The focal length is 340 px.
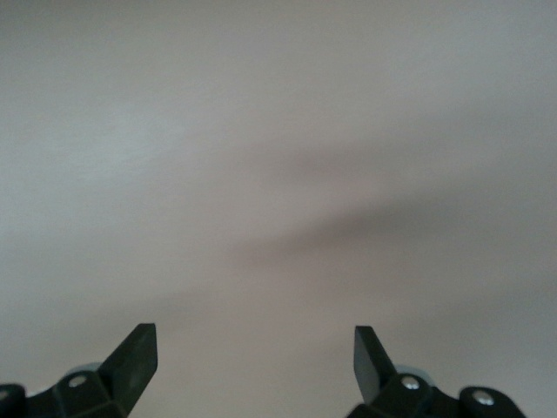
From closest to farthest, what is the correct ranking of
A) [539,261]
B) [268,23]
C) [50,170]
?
[268,23], [50,170], [539,261]

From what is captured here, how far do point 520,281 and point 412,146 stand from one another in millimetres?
192

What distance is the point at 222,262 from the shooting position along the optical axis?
34.5cm

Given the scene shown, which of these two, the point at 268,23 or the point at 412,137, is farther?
the point at 412,137

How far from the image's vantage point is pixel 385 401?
0.314ft

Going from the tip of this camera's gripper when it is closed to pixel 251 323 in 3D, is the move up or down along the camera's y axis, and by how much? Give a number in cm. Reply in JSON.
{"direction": "down", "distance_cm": 6.1}

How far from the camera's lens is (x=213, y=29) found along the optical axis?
0.301 metres

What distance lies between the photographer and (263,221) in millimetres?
337

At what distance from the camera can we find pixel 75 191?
0.326 m

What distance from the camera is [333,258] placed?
13.64 inches

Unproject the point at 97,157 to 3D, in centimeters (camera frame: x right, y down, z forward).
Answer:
(-17.6, -5.1, 32.1)

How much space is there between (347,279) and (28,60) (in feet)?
1.205

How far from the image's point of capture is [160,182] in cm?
32.7

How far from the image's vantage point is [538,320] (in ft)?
1.200

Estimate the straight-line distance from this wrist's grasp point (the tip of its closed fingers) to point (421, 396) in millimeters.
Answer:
84

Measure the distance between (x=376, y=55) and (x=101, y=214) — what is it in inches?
11.99

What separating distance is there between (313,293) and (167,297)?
0.153 meters

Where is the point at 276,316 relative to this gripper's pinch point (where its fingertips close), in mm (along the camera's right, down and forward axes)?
(6, 53, 194)

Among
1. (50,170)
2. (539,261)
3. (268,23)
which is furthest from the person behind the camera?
(539,261)

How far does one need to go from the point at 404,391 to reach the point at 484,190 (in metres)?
0.299

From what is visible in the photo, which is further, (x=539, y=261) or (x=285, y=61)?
(x=539, y=261)

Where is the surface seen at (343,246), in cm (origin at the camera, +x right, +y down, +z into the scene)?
(6.4, 3.7, 34.4)

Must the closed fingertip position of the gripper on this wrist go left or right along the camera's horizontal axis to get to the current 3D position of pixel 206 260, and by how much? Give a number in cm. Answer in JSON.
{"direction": "left", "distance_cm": 6.5}

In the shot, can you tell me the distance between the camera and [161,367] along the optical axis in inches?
14.47

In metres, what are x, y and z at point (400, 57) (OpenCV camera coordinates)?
(0.111, -0.142, 0.309)

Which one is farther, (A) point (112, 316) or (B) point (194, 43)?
(A) point (112, 316)

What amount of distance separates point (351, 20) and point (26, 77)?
300 millimetres
